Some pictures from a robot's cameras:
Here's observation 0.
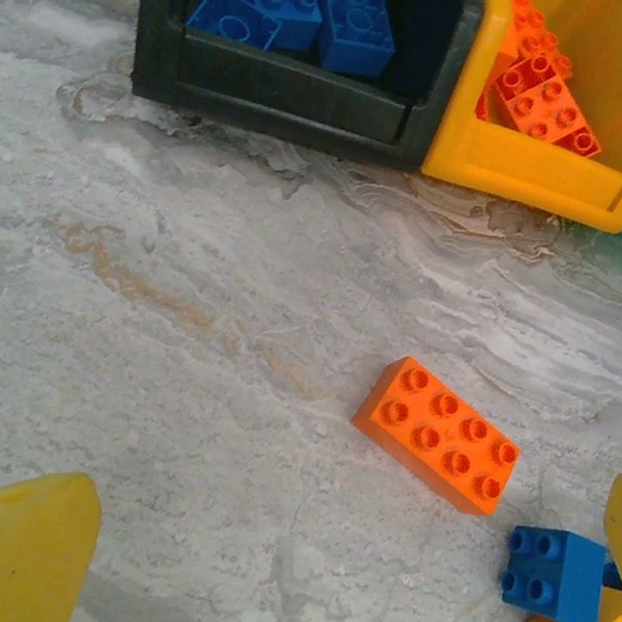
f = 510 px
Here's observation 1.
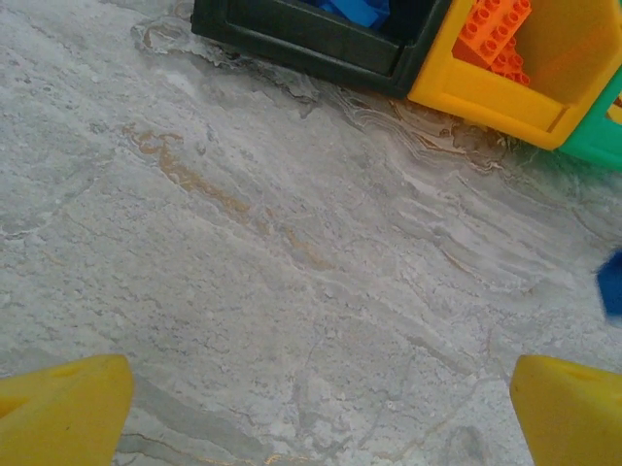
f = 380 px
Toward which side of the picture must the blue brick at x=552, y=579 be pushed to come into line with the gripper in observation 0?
left
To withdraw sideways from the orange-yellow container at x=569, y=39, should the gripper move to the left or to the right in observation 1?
left
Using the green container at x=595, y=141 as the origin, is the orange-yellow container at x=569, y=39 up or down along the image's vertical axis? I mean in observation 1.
up
